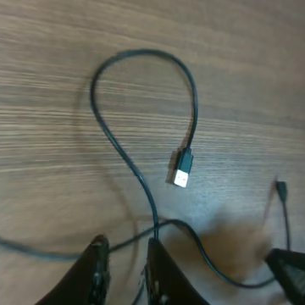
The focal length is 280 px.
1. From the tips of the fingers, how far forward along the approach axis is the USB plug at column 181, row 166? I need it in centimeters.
That'd be 13.9 centimeters.
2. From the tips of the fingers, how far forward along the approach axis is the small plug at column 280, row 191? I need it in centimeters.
That'd be 17.7 centimeters.
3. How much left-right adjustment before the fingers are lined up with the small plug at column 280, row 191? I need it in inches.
6.4 inches to the right to line up with the small plug at column 280, row 191.
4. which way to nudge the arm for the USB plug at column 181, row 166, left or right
Right, as far as I can tell.
